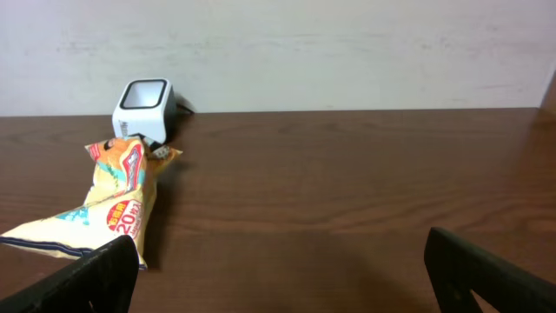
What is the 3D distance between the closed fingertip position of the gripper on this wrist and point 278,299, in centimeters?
18.7

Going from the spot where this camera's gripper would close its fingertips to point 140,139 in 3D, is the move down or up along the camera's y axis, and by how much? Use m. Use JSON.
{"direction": "up", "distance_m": 0.054}

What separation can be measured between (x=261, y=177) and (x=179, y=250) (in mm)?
154

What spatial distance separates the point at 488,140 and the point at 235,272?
489 millimetres

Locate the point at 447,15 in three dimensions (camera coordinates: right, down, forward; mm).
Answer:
(324, -263, 524)

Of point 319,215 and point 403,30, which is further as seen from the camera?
point 403,30

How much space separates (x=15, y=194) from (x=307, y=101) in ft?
1.701

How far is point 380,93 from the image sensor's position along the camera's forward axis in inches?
23.65

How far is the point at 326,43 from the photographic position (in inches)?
21.69

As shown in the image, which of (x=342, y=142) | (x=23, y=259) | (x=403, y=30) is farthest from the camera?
(x=403, y=30)

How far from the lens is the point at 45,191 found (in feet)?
1.315

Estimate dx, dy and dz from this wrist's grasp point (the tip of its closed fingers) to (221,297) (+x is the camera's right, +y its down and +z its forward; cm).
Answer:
(-5.0, 9.6, 16.4)

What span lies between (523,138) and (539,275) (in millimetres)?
327

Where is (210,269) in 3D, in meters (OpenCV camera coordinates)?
(-0.065, 0.116, 0.283)

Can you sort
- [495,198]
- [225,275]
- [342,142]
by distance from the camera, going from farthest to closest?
1. [342,142]
2. [495,198]
3. [225,275]

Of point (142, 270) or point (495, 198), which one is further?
point (495, 198)

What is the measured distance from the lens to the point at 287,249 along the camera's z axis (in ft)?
0.992

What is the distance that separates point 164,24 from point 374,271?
541 mm

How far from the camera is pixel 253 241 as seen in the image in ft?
1.027

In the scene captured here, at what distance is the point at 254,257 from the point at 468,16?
582 mm

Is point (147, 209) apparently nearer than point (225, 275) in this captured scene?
No

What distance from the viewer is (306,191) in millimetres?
383

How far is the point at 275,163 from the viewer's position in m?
0.447

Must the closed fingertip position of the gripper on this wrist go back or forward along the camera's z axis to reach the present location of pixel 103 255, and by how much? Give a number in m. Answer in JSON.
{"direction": "back", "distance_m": 0.017}

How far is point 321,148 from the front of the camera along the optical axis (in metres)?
0.480

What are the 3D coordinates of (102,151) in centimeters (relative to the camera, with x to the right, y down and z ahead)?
(-22.8, -0.5, 36.9)

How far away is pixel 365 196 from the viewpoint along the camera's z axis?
14.72 inches
